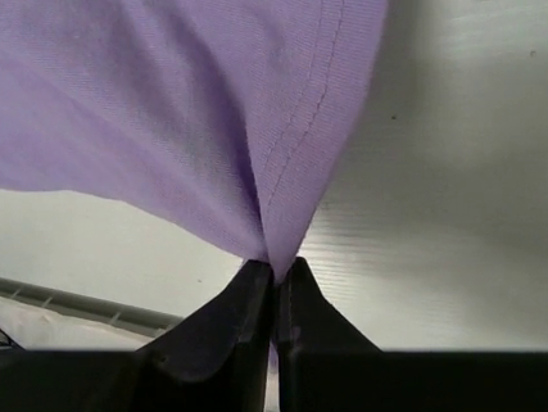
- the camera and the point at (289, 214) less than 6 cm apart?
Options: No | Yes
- No
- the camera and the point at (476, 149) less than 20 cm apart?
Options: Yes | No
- Yes
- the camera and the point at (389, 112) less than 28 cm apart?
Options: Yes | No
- Yes
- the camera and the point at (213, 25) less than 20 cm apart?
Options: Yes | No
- Yes
